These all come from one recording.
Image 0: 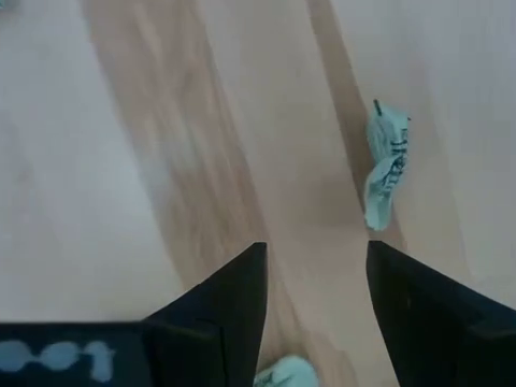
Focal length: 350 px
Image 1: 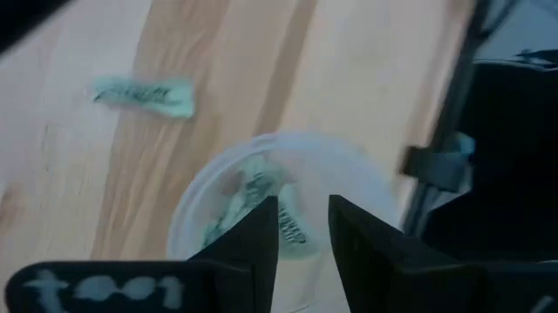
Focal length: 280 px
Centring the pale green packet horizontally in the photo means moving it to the right.
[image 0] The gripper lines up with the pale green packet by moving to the right.
